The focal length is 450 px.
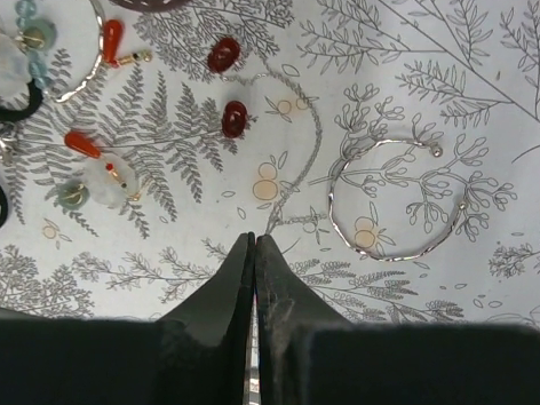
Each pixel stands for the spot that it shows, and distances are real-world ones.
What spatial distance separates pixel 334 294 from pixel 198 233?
0.266 feet

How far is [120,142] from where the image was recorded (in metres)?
0.23

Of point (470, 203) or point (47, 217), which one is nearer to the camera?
point (470, 203)

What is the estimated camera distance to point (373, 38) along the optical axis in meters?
0.21

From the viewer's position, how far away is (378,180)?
0.23 m

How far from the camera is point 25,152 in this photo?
0.776 feet

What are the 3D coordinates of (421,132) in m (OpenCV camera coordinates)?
(0.074, -0.034, 0.218)

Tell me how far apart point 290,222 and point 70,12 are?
15.2 cm

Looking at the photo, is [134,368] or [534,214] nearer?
[134,368]

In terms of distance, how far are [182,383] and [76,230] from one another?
235 mm

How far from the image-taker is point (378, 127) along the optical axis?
0.22 m

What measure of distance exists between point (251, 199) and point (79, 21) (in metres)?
0.12

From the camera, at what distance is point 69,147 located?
0.745 feet

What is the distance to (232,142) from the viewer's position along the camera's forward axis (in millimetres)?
227

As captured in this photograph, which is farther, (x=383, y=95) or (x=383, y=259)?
(x=383, y=259)

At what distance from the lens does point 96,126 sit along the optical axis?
9.02 inches

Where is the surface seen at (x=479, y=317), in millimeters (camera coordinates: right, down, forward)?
(113, 62, 245)

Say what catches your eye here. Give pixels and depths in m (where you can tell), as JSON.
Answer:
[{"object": "thin silver wire hoops", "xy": [389, 256]}, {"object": "floral cloth", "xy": [461, 81], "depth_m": 0.210}]
